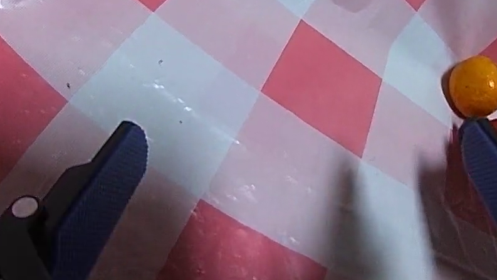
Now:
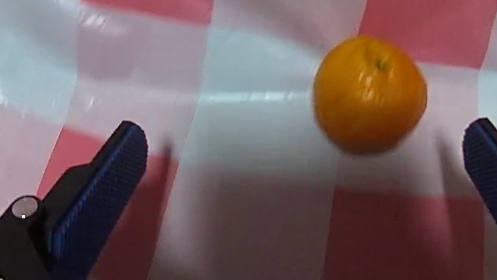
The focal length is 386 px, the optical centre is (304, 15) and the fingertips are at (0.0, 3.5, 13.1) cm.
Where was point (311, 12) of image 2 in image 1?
[465, 36]
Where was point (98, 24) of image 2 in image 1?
out of view
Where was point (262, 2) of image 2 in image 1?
[448, 17]
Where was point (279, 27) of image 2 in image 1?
[445, 35]
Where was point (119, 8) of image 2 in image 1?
out of view
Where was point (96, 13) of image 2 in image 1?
out of view
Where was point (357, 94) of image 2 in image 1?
[487, 81]
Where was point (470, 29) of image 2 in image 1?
out of view
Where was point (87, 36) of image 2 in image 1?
out of view
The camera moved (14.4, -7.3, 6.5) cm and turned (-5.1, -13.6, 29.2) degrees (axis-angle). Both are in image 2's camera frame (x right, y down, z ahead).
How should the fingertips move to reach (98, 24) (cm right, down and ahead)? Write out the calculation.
Match in image 1: out of view, so can't triangulate
Depth ~ 14.4 cm
Right of the camera ~ -8.6 cm
Down from the camera ~ 0.3 cm
Offset = (right, down, depth) - fingertips = (-8.6, 0.3, 14.4) - (0.0, 3.5, 13.1) = (-8.6, -3.2, 1.3) cm
Between the fingers? no
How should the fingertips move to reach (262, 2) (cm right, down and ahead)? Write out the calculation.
Match in image 1: (448, 17)
Lens distortion: small
With the camera's turn undone = (448, 17) rotated by (5.1, 13.6, -29.2) degrees = (533, -124)
Parallax in x = 533 - 262 = 271 px
Pixels from centre = 533 - 304 = 229 px
Depth = (focal length * move right - pixels from centre * move ahead) / parallax = (386 * 14.4 - 229 * 6.5) / 271 = (5558.4 - 1488.5) / 271 = 4069.9 / 271 = 15.0 cm
Right of the camera = (x - centre x) * depth / focal length = (262 - 304) * 15.0 / 386 = -1.6 cm
Down from the camera = (y - centre y) * depth / focal length = (2 - 15) * 15.0 / 386 = -0.5 cm
Offset = (right, down, depth) - fingertips = (-1.6, -0.5, 15.0) - (0.0, 3.5, 13.1) = (-1.6, -4.0, 1.9) cm
Between the fingers? no
